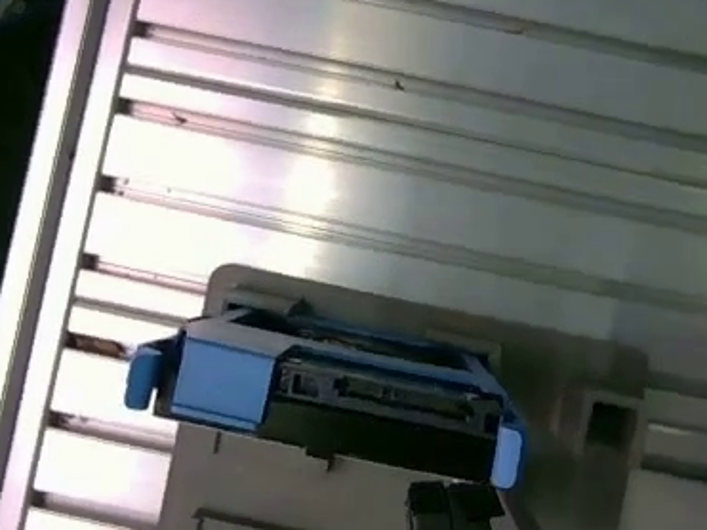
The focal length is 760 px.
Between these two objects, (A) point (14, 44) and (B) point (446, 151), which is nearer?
(B) point (446, 151)

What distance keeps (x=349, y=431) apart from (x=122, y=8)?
0.871 ft

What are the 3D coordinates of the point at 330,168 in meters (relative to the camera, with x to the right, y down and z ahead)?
(-0.011, -0.048, 0.378)

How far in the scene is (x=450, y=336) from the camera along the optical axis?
36.6 cm

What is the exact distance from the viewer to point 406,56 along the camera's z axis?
1.230ft

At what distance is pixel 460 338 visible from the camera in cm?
36.5

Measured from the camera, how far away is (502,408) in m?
0.222

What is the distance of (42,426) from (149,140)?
152 mm

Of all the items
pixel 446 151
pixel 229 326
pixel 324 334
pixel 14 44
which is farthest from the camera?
pixel 14 44

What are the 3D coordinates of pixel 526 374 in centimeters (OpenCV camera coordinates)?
(8.4, 5.3, 36.5)

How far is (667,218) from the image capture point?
369 mm

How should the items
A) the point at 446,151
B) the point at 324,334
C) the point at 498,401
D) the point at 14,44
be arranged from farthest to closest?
the point at 14,44, the point at 446,151, the point at 324,334, the point at 498,401

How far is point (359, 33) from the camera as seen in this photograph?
0.376m

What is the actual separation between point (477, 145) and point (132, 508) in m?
0.248

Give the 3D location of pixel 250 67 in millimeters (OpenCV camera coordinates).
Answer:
(-52, -99, 380)

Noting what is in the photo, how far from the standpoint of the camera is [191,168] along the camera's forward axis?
0.382m

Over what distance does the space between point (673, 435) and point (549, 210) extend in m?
0.126

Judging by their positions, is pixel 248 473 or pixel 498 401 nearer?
pixel 498 401

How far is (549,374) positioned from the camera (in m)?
0.365

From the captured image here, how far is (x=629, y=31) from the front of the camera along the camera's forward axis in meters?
0.367

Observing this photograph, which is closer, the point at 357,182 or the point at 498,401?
the point at 498,401

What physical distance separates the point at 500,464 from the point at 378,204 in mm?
190

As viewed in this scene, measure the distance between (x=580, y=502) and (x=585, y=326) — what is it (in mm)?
84
